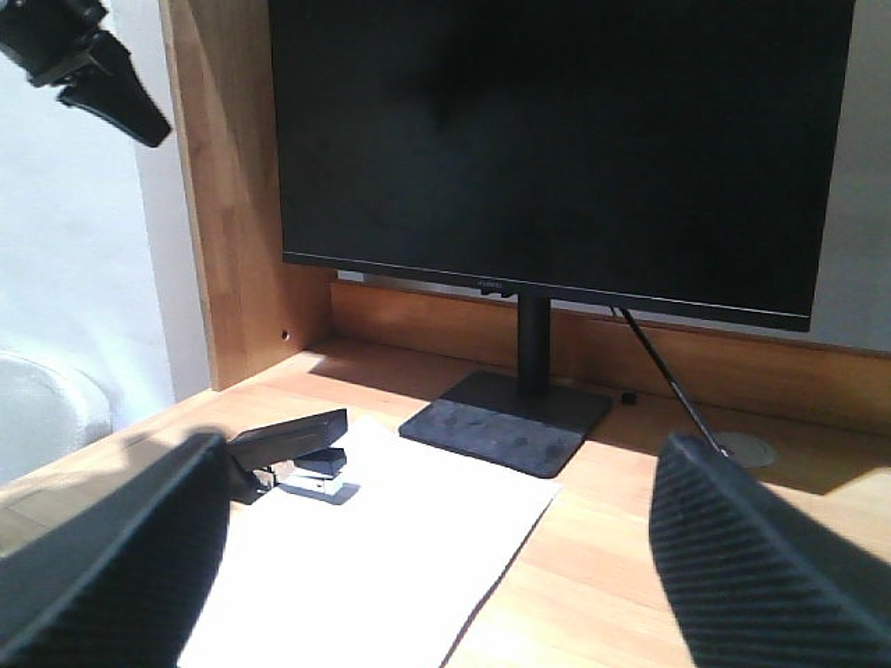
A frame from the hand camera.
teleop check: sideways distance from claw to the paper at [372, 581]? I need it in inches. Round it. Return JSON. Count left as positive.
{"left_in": 2}

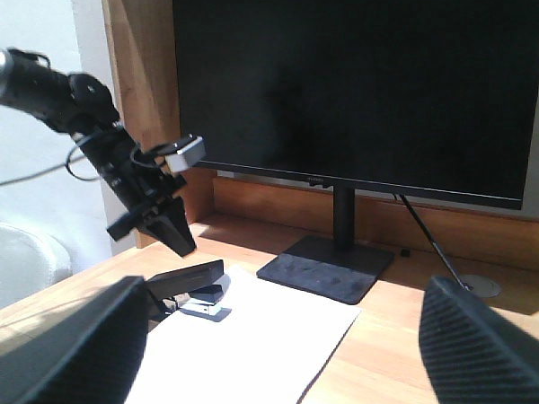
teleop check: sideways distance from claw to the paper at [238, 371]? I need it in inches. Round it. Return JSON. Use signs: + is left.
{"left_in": 2}

